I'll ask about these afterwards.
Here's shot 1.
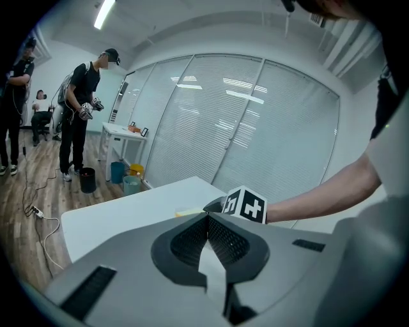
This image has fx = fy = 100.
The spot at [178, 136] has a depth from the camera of 119.5 cm.
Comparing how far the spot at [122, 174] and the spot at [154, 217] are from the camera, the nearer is the spot at [154, 217].
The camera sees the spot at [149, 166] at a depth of 143.7 cm.
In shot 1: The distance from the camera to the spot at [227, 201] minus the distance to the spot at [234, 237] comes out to 12.1 cm.
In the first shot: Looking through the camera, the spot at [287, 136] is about 75.4 cm away.
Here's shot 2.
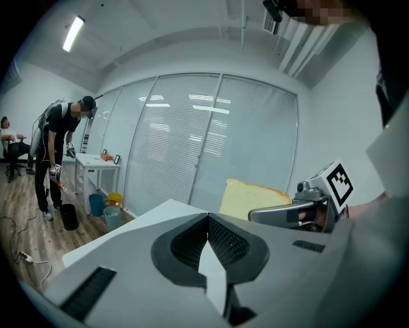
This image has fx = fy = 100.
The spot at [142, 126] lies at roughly 119.4 cm from the camera.
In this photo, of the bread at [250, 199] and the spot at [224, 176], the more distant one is the spot at [224, 176].
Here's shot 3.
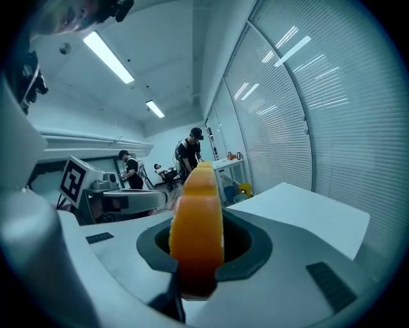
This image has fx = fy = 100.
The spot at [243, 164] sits 180.3 cm from the camera.
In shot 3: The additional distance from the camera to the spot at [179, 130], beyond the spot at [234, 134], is 247.5 cm.
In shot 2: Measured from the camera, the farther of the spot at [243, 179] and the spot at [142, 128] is the spot at [142, 128].
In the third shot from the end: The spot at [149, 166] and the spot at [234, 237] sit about 166.2 cm from each other.
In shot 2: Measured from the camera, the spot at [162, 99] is 115.5 cm away.
